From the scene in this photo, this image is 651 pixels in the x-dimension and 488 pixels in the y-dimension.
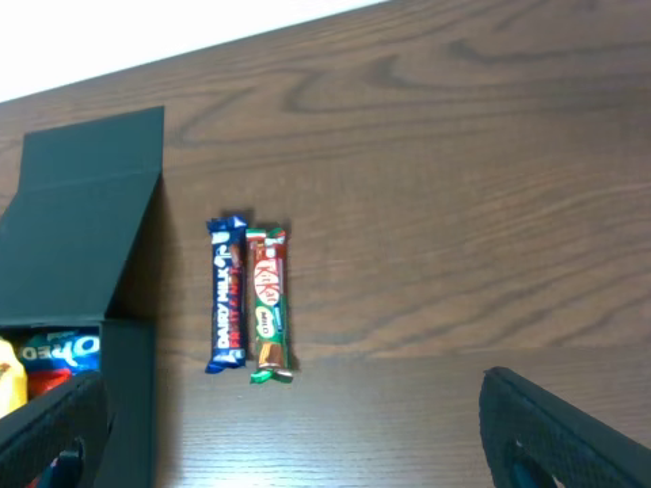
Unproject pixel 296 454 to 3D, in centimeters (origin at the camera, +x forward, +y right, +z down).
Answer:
(38.3, -2.6, 18.4)

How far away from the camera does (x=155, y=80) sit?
495 mm

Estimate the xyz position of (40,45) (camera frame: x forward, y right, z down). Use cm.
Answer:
(47.2, -32.7, -22.8)

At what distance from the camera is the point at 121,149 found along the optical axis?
0.48 metres

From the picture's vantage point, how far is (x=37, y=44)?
0.47 m

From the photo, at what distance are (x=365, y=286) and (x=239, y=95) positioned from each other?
0.24 meters

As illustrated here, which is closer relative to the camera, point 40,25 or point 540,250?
point 540,250

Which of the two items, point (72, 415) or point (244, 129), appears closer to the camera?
point (72, 415)

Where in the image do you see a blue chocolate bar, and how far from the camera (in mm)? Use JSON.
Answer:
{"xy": [224, 293], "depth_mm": 402}

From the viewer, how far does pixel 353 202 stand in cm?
41.8

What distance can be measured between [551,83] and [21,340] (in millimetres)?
561

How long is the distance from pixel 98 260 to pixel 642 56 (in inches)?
20.15

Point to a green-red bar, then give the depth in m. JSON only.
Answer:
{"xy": [269, 301], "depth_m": 0.393}

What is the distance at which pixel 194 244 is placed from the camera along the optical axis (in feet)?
1.45

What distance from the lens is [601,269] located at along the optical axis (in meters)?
0.37

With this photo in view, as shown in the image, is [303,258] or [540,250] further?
[303,258]

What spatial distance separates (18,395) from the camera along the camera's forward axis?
14.44 inches

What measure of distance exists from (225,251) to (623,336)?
0.33 m

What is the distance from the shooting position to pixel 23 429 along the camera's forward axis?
6.7 cm
